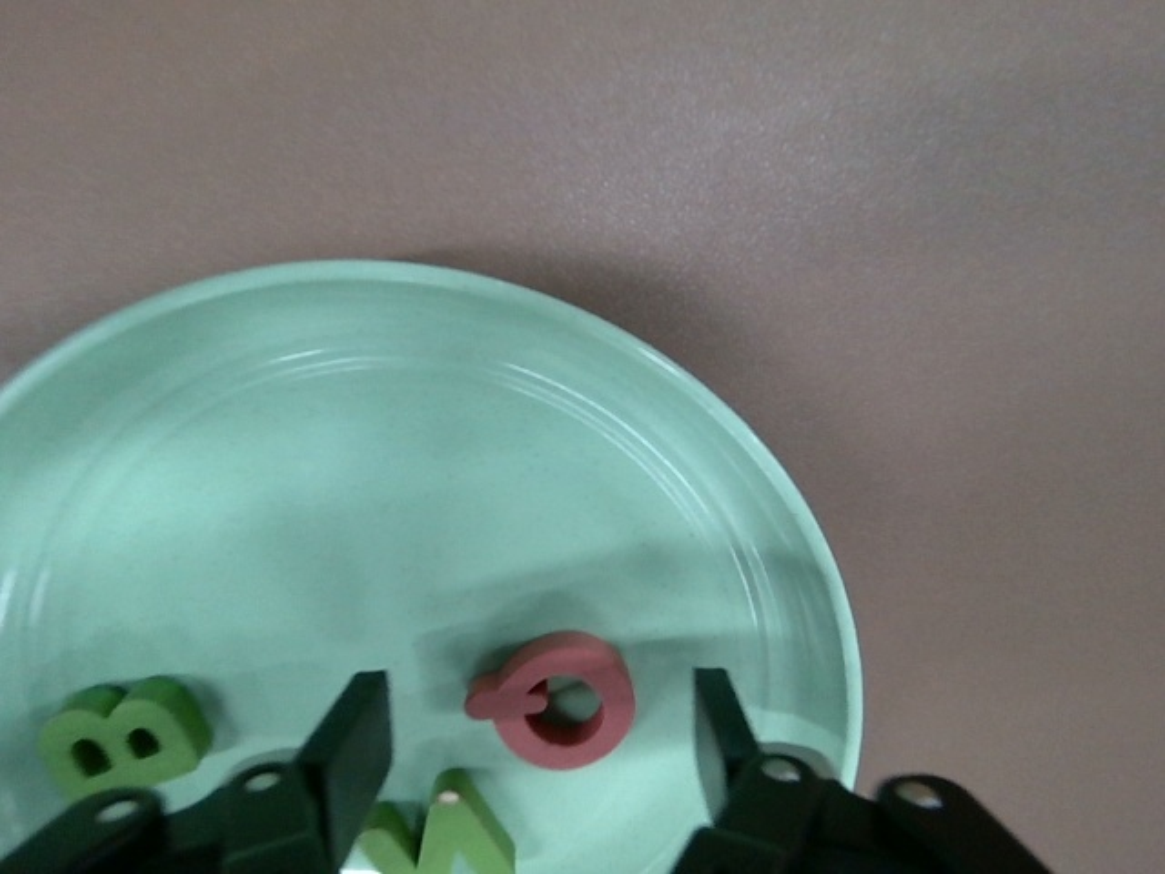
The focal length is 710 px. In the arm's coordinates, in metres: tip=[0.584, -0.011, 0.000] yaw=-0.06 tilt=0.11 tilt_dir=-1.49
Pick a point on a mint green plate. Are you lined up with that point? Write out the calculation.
Mint green plate: at (288, 477)
Going straight down, the gripper lands at: (540, 696)
Offset right in the image ≈ -0.053 m
Offset up in the image ≈ 0.053 m
Image right, in the arm's axes = (cos(yaw), sin(yaw)) = (cos(-0.06), sin(-0.06)) = (0.998, -0.060)
Image up, in the arm's axes = (-sin(yaw), cos(yaw)) = (0.060, 0.998)
Move = offset right × image right + offset up × image up = -0.053 × (0.998, -0.060) + 0.053 × (0.060, 0.998) = (-0.050, 0.056) m
Goal = tip + move = (0.584, -0.011) + (-0.050, 0.056) = (0.534, 0.045) m
Distance to move = √((-0.050)² + 0.056²) = 0.075 m
Lined up (within 0.02 m)? 0.075 ≥ 0.02, so no
